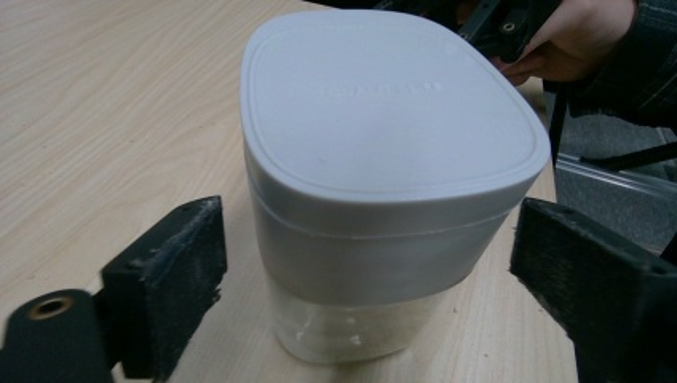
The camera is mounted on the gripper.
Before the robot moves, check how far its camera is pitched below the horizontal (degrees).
About 48 degrees
